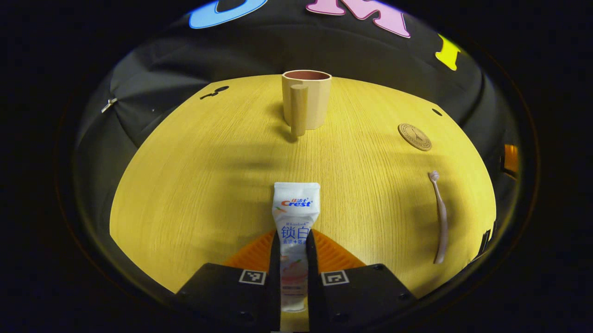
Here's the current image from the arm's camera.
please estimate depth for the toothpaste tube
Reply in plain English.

Maybe 12.5 cm.

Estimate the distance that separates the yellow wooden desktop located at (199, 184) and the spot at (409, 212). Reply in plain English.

28.3 cm

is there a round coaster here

Yes.

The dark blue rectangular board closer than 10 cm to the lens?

I don't see any dark blue rectangular board in this image.

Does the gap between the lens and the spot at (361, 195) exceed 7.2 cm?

Yes.

